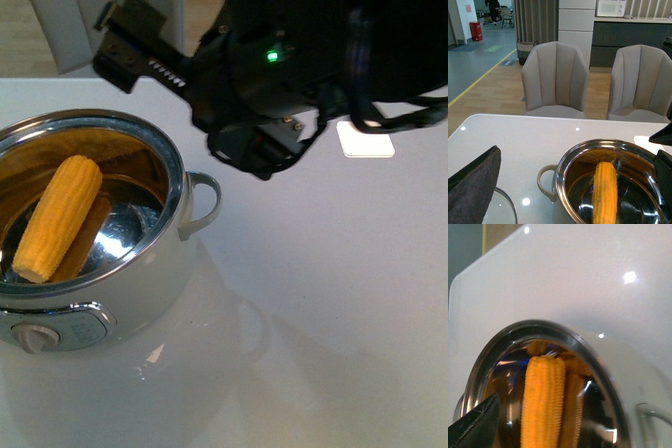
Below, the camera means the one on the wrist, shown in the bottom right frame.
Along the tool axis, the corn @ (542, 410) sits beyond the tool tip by 4.6 in.
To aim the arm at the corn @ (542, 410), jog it 1.7 in left and 4.8 in down.
